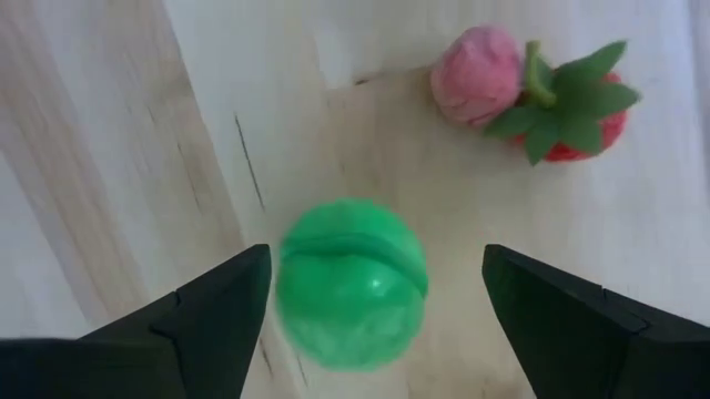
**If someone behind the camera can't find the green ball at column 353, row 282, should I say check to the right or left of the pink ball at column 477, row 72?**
Left.

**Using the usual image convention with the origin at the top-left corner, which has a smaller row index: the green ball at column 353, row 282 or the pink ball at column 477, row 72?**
The pink ball.

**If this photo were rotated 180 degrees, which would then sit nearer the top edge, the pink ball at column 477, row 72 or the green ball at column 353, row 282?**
The green ball.

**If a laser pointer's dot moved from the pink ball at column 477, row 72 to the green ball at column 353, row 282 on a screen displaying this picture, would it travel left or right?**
Left.

